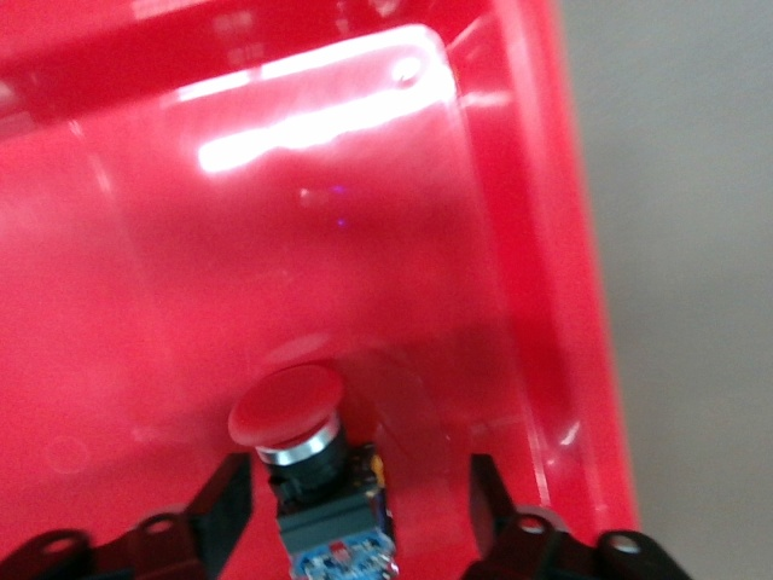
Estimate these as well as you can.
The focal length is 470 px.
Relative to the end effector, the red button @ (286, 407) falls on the left.
